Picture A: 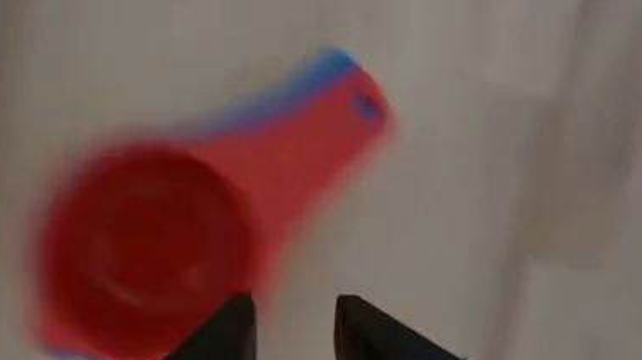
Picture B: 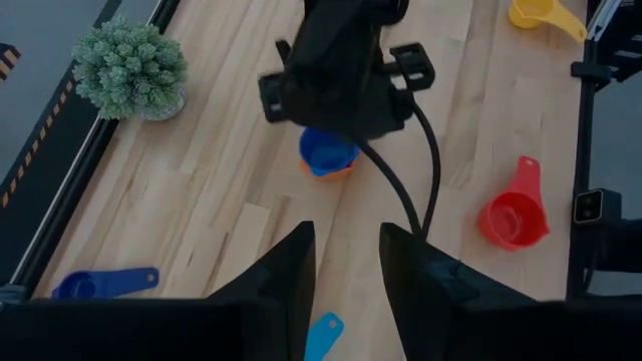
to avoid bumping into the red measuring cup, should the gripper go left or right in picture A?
right
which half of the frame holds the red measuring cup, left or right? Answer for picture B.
right
